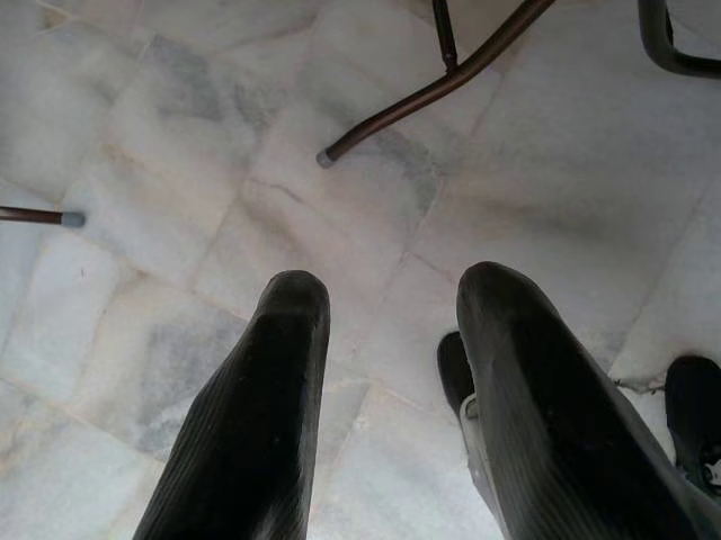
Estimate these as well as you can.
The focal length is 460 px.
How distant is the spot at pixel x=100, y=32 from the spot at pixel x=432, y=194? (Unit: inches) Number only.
26.3
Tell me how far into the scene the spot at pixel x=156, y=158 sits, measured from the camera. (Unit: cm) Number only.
74.6
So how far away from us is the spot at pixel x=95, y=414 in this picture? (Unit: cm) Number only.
70.8
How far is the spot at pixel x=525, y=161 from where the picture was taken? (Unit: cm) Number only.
66.0
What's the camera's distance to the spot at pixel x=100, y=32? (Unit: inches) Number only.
32.2
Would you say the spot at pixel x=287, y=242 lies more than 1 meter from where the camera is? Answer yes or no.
no
